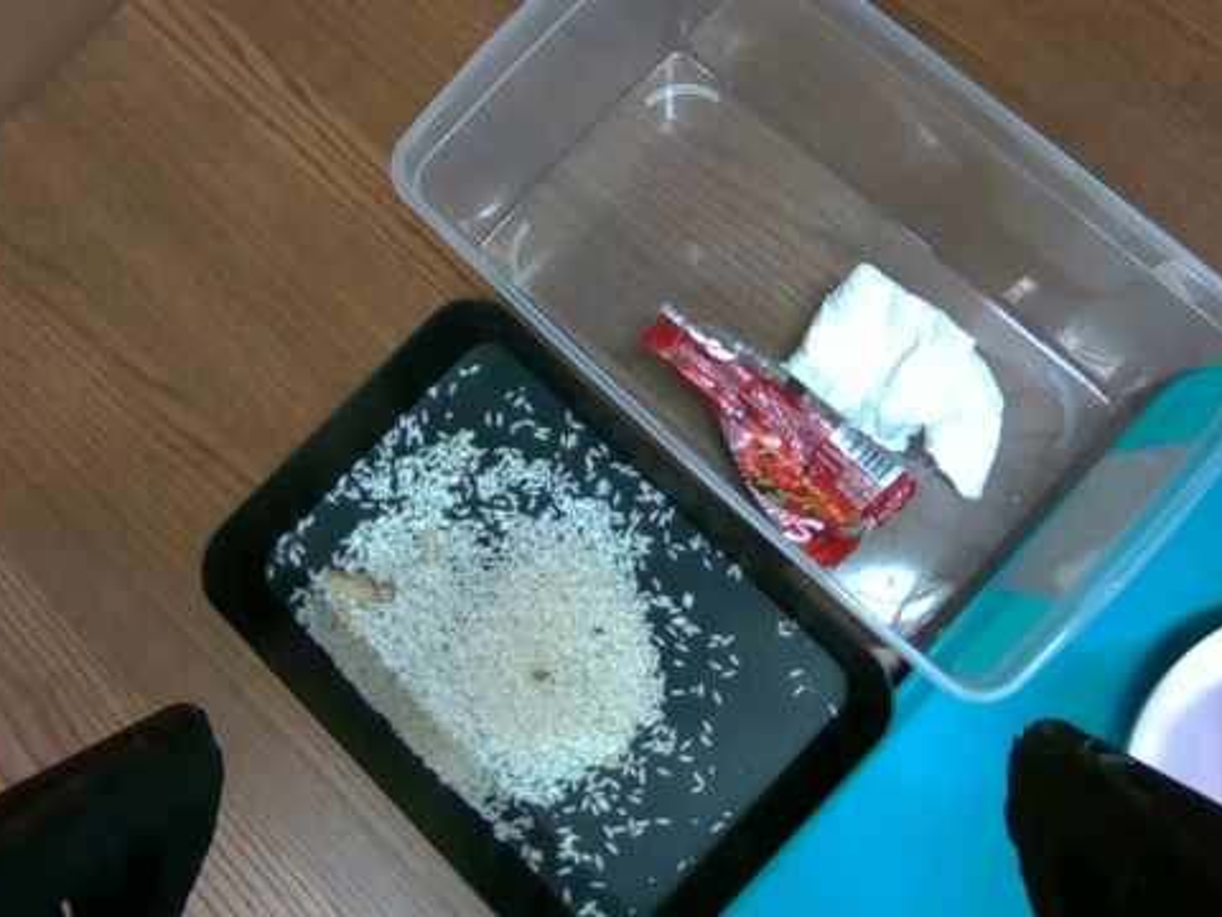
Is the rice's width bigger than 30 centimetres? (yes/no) No
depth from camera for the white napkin 37.2 centimetres
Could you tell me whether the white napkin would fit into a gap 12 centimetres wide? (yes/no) Yes
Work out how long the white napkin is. 9.8 centimetres
